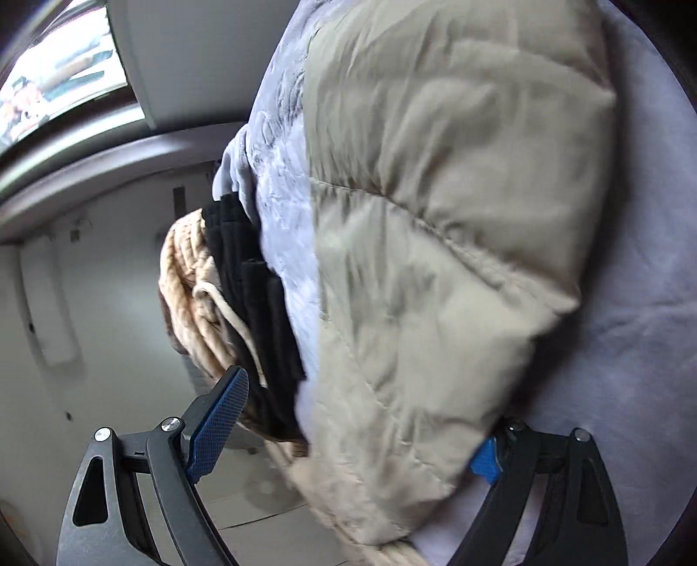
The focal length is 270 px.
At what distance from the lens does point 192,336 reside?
444mm

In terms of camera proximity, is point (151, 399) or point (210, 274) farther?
point (151, 399)

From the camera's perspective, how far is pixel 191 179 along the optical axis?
4.637ft

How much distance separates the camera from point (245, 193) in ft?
1.016

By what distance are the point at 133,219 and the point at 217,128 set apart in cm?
87.4

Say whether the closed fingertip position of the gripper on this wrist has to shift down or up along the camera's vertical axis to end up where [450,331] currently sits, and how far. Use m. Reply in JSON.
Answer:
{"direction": "up", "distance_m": 0.024}

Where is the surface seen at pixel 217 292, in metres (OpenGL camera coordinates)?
(-0.206, 0.000, -0.405)

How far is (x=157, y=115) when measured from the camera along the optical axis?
0.679 m

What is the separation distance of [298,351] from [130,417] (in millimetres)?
2008

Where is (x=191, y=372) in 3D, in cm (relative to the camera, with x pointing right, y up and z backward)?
(-96.1, -50.0, -144.5)

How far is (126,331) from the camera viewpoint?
1332 millimetres

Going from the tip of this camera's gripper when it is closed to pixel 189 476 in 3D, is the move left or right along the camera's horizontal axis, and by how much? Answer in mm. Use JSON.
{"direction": "left", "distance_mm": 41}

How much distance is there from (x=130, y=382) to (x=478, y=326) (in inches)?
82.57

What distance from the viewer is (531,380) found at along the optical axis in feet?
0.279

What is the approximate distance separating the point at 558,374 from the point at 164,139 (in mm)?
1300

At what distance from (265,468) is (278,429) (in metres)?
1.830

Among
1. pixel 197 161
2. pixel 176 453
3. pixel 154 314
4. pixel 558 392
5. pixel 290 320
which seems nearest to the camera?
pixel 176 453

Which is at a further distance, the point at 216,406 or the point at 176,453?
the point at 216,406

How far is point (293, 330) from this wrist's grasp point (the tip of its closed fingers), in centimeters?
22.2

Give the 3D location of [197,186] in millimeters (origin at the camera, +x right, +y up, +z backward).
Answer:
(-939, 687, -1440)

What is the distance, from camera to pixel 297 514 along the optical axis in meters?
1.660

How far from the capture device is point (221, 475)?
66.25 inches

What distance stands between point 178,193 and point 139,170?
53.8 cm

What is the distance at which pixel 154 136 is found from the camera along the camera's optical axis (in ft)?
2.612

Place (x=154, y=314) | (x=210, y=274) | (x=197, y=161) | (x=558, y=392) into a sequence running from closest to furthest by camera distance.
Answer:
1. (x=558, y=392)
2. (x=210, y=274)
3. (x=197, y=161)
4. (x=154, y=314)

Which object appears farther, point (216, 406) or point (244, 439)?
point (244, 439)

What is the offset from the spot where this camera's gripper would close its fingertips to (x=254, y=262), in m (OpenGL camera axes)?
(-0.121, 0.078, -0.221)
